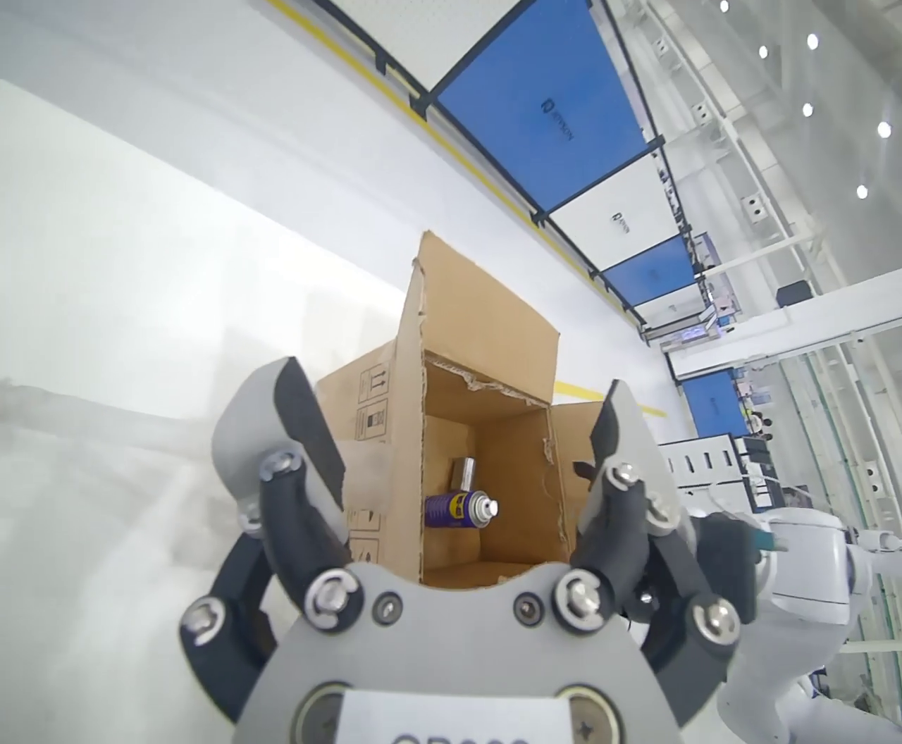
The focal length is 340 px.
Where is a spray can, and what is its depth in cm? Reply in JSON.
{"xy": [454, 509], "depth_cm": 43.4}
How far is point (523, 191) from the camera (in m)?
2.739
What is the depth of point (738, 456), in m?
2.412
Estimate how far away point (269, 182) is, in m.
1.148
